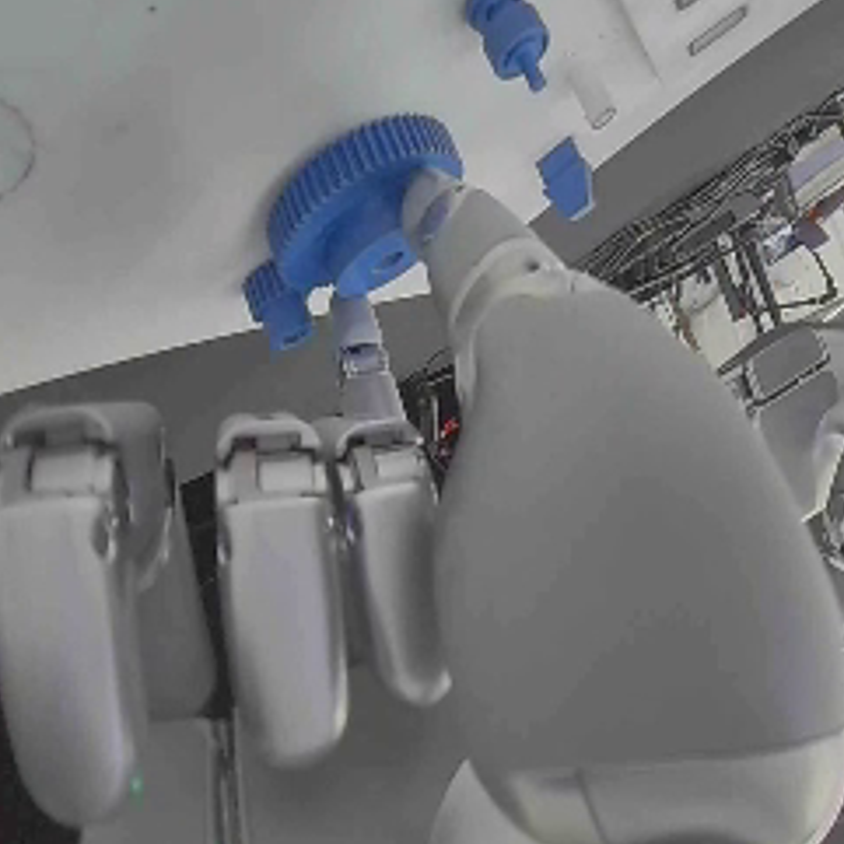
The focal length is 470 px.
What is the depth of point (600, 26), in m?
0.127
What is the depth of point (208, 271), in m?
0.127
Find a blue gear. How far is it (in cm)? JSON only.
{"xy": [334, 222], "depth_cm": 12.0}
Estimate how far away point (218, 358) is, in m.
0.199
